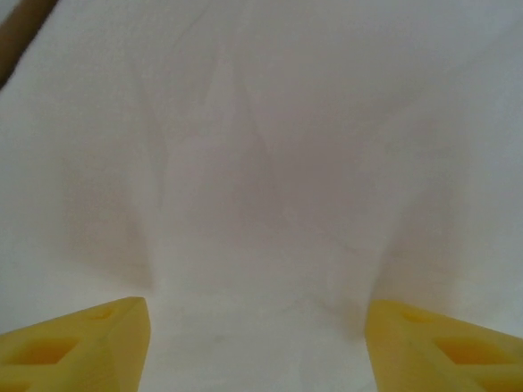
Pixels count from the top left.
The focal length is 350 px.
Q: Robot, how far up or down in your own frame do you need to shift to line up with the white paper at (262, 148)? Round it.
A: Just 4 centimetres up.
